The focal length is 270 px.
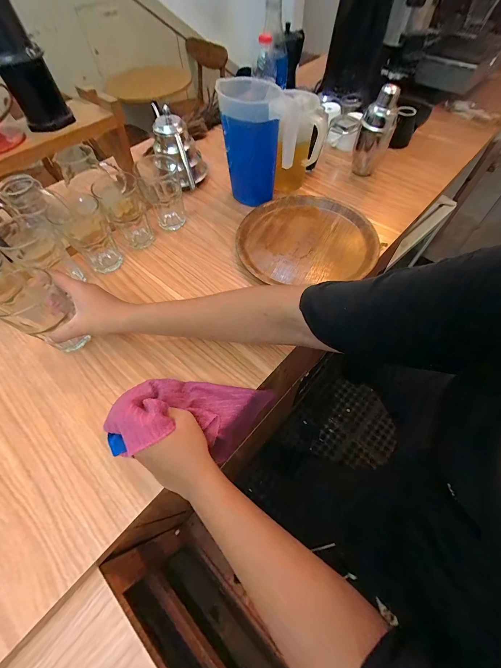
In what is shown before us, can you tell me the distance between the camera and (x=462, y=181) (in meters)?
1.068

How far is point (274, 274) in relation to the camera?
0.538 metres

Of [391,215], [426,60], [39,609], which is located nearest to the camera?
[39,609]

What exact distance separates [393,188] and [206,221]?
0.476m

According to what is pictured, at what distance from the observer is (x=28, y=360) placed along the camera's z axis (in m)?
0.455

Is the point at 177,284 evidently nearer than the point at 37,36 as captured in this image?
Yes

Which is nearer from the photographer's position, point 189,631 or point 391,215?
point 189,631

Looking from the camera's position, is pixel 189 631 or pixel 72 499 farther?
pixel 189 631

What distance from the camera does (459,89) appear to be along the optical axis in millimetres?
757

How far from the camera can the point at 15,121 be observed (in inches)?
17.68

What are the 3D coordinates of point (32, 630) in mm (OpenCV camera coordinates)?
(-240, 326, 292)

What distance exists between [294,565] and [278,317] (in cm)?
27.1

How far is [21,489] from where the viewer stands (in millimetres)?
358

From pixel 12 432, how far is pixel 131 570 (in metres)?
0.271

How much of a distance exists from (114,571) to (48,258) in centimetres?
50.1

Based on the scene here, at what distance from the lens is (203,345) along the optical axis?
18.17 inches

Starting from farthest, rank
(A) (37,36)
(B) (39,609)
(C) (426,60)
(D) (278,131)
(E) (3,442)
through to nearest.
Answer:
(A) (37,36), (C) (426,60), (D) (278,131), (E) (3,442), (B) (39,609)

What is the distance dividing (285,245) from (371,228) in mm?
191

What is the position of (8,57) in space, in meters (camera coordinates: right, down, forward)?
(-0.368, -0.421, 0.404)

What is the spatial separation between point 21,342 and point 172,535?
51.5 cm

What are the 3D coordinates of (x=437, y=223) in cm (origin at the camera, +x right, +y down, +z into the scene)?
(61.6, -36.6, 87.8)

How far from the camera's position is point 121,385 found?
1.413ft

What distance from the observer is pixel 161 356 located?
17.89 inches
